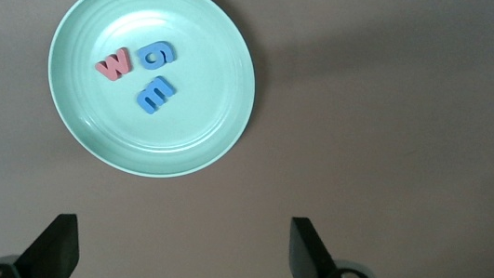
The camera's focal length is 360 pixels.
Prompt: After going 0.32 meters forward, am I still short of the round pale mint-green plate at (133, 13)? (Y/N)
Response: N

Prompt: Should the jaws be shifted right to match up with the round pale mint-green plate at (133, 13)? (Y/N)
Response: N

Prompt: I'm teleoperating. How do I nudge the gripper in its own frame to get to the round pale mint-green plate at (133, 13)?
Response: left 0.059 meters, up 0.126 meters, forward 0.185 meters

